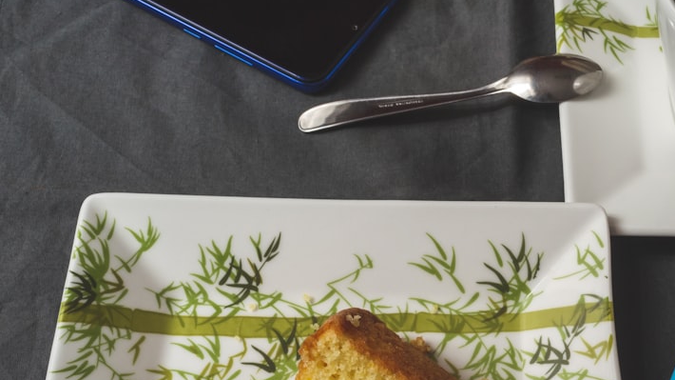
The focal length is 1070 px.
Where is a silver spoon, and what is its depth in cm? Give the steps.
Location: (517, 82)
Opposite edges: (298, 122), (603, 70)
Apparent span = √((603 - 298)² + (122 - 70)²) = 309 px
Real span ≈ 13.0 cm
Depth = focal length × real span / apparent span = 1070 × 13.0 / 309 = 45.0 cm
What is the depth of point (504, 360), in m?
0.41
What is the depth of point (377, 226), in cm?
41.1
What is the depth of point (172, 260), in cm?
41.2
